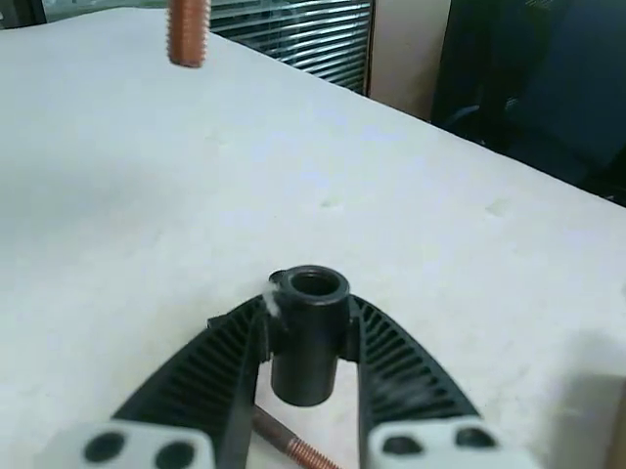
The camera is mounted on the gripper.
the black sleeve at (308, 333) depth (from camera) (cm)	12
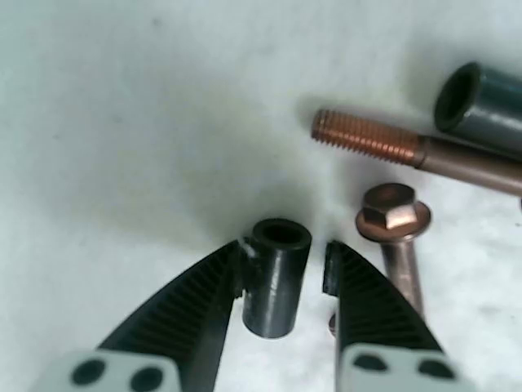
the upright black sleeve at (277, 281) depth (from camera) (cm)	11
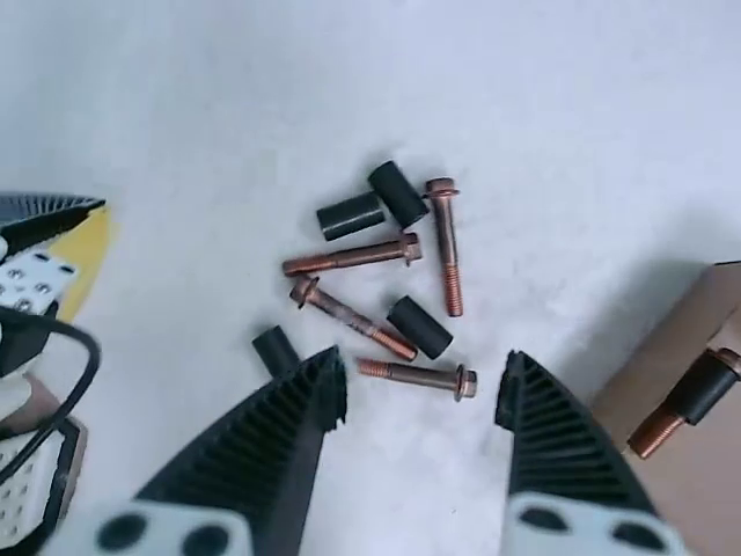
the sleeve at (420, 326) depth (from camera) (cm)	26
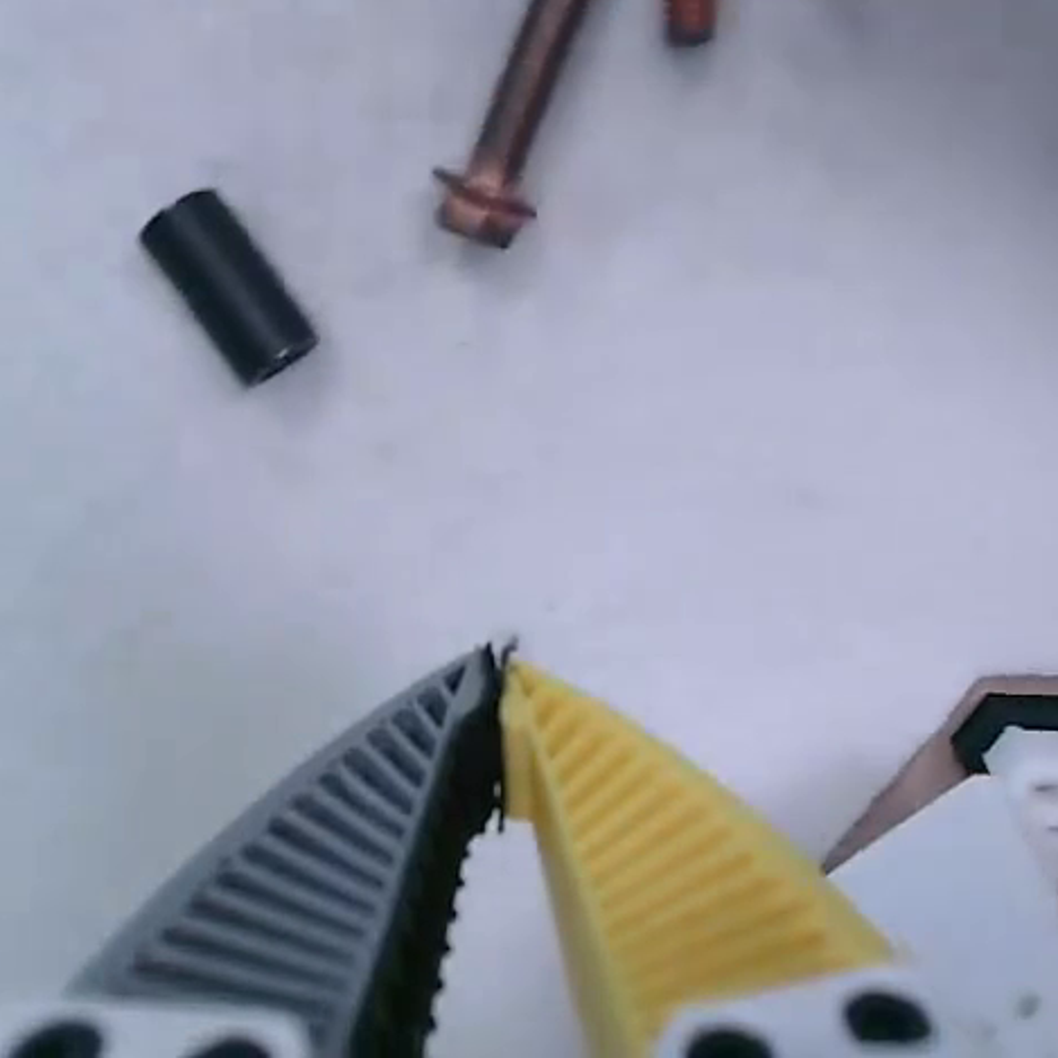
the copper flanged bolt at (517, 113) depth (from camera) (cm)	18
